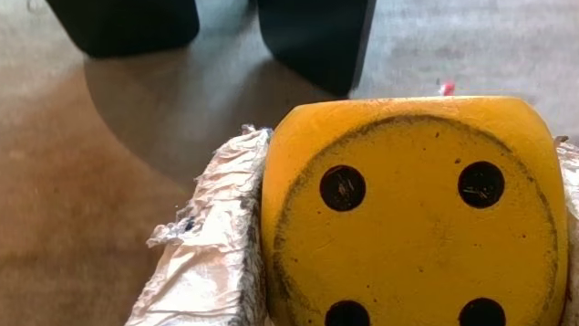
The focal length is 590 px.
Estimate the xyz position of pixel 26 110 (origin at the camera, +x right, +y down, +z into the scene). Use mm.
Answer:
(-485, -95, 1163)

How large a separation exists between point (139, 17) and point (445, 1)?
26.04 inches

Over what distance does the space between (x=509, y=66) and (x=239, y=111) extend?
1.800ft

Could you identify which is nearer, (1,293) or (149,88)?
(1,293)

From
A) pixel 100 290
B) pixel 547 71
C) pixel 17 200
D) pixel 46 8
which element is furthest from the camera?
pixel 46 8

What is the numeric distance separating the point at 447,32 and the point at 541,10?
237mm

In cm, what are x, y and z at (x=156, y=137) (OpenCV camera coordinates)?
(-23.5, -4.2, 109.2)

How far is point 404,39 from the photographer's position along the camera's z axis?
4.084ft

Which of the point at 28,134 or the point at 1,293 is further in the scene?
the point at 28,134

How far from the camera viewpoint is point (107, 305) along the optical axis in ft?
2.862

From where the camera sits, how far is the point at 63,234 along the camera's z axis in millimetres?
963

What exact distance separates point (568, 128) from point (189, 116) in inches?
27.64

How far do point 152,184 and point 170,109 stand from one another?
18.5 cm

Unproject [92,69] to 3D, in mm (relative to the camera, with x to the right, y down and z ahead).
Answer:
(-388, -181, 1232)

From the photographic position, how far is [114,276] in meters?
0.903

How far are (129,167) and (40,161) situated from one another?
0.158 m

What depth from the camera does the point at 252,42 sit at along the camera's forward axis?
1262 millimetres

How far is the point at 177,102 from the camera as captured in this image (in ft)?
3.782

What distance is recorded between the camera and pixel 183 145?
42.24 inches

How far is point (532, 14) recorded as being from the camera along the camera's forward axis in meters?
1.286

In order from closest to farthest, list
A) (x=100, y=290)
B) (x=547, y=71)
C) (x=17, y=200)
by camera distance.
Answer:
(x=100, y=290) < (x=17, y=200) < (x=547, y=71)

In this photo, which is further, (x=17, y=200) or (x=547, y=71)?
(x=547, y=71)

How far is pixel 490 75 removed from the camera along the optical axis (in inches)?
45.43
